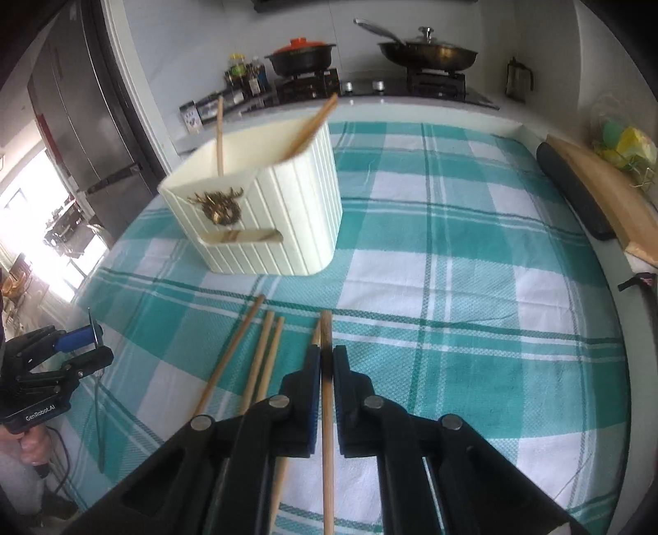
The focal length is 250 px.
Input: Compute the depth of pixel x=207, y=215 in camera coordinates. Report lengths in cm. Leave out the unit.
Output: 20.6
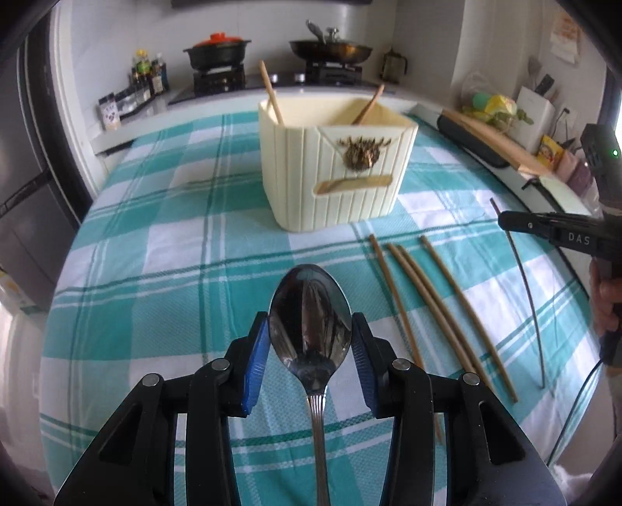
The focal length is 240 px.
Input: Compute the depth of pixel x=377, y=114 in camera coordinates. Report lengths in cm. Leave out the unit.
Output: 27.0
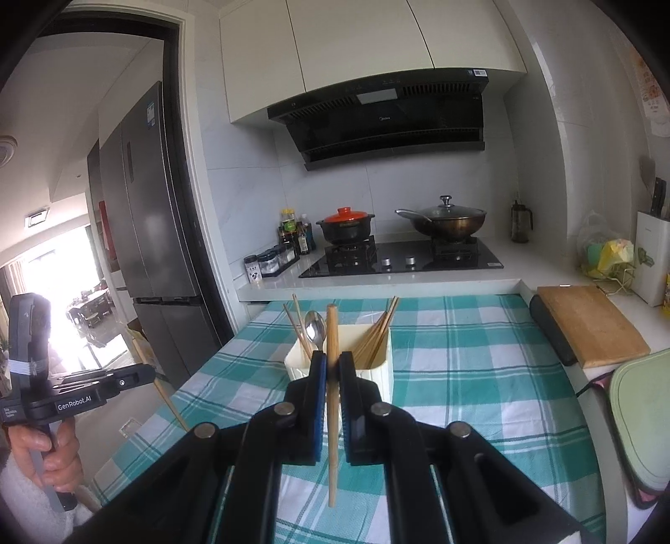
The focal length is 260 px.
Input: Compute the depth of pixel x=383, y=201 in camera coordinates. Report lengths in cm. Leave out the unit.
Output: 123.9
